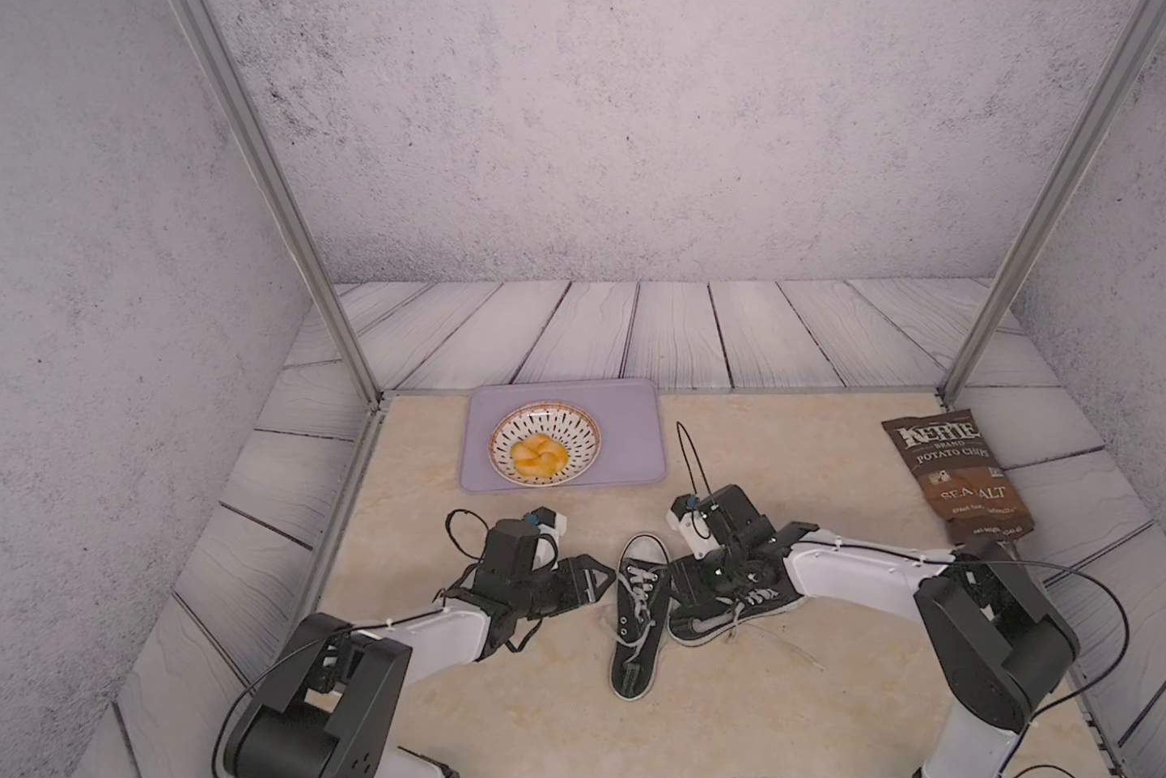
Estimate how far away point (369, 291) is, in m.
1.09
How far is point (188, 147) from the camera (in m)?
0.77
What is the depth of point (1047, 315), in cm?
99.1
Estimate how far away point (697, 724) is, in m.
0.83
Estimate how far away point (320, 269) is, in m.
1.04
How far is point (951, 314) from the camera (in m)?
1.13
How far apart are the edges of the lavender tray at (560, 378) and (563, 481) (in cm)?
24.6
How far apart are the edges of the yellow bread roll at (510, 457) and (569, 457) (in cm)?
10.4
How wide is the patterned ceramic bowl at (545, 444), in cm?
18.7
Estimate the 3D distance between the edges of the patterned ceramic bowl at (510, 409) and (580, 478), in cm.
19.9
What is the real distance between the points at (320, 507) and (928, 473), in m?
1.08
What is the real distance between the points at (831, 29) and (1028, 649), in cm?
76.5
